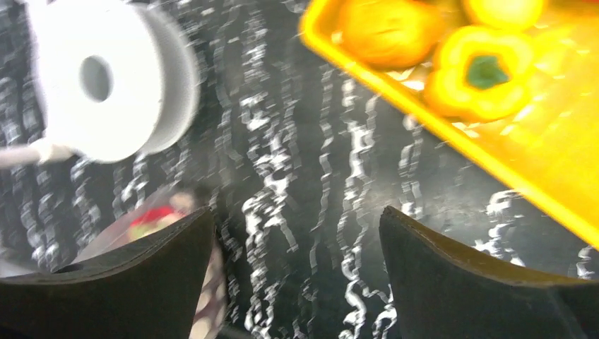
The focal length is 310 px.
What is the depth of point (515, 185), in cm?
25.0
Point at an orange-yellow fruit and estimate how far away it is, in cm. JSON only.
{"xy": [382, 29], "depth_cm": 25.9}
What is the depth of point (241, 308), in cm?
45.1
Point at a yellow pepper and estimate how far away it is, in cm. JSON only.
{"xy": [475, 77], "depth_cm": 22.8}
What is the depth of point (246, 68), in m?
0.37
